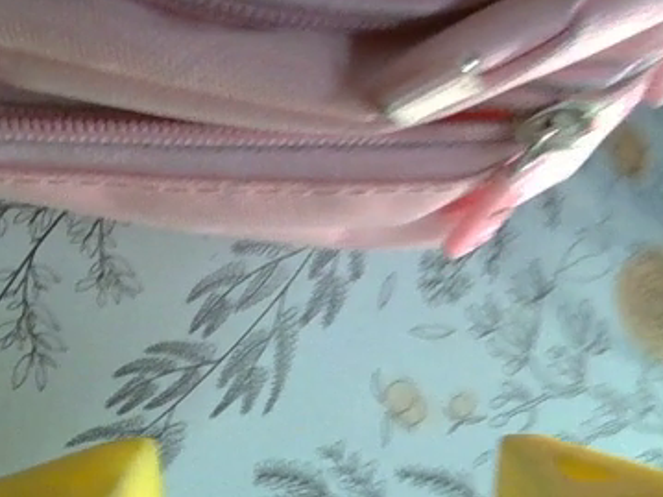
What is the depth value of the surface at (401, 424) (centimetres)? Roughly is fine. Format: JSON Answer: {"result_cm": 20}
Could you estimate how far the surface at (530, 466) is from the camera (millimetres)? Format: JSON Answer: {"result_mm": 83}
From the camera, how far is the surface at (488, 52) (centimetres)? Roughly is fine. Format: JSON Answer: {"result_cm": 9}
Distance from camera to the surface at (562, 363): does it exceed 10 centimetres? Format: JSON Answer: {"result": true}
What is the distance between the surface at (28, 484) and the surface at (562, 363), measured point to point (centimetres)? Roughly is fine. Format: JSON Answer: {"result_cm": 18}
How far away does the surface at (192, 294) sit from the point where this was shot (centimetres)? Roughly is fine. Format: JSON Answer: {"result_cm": 19}
